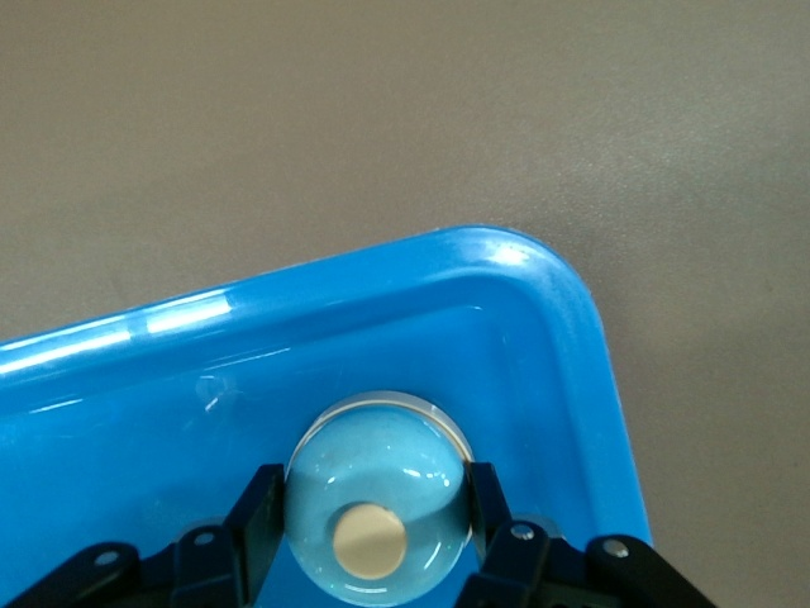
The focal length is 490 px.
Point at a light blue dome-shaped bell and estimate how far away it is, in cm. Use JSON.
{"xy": [375, 494], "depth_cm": 13.4}
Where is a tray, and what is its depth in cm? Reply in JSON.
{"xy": [142, 414], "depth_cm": 17.6}
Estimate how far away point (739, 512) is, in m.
0.168
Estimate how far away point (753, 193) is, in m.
0.164
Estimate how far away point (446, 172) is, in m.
0.169
